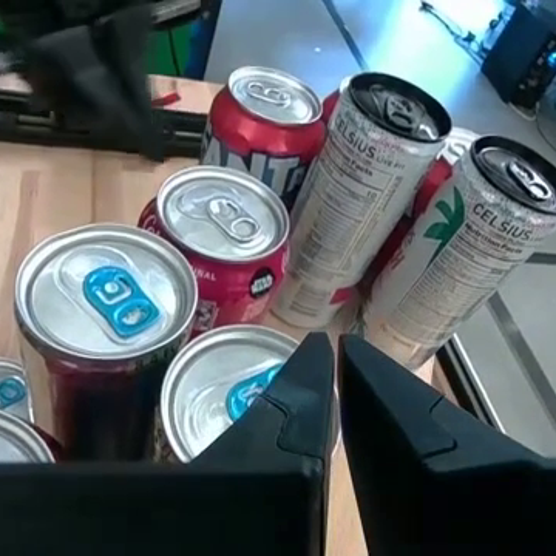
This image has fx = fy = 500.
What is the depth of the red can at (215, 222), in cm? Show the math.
Real span ~ 7.0 cm
Opposite edges: (189, 168), (260, 317)
Span in pixels = sqrt((260 - 189)**2 + (317 - 168)**2) = 165 px
Depth = focal length * real span / span in pixels = 500 * 7.0 / 165 = 21.2 cm
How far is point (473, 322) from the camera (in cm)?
183.4
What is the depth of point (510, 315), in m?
1.920
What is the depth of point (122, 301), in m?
0.149
